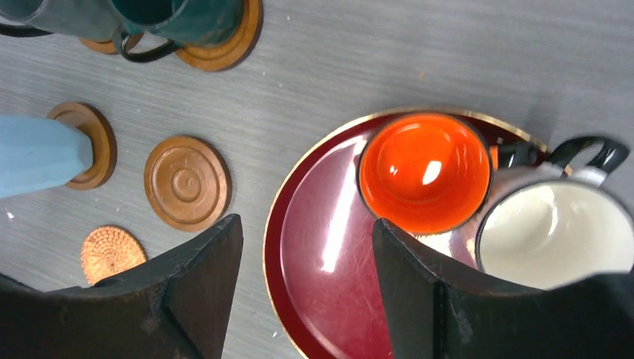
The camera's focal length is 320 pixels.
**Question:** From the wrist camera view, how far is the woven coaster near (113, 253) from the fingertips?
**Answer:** around 0.377 m

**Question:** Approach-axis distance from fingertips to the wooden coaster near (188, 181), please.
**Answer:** around 0.156 m

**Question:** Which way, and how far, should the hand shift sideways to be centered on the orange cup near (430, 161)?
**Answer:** right 0.110 m

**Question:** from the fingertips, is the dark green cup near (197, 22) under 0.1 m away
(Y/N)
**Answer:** N

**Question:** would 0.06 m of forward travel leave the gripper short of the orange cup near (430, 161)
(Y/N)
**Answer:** Y

